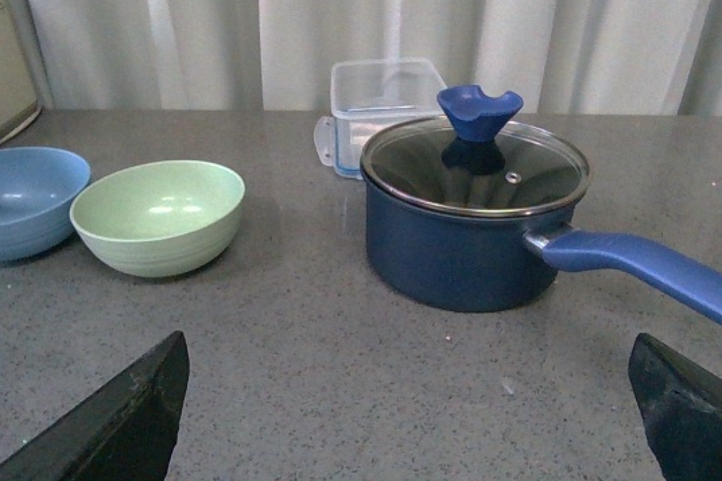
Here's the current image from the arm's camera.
(1) is the green bowl near (x=159, y=214) thinner than 5.7 cm across
Solution: no
(2) How far into the scene is the green bowl near (x=159, y=214), counting from the camera?
Solution: Somewhere near 48.8 cm.
(3) What depth does the camera see the blue bowl near (x=0, y=201) at?
Solution: The depth is 49.9 cm.
(4) how far is the blue bowl near (x=0, y=201) from the green bowl near (x=159, y=214) in real life
Solution: Approximately 15.6 cm.
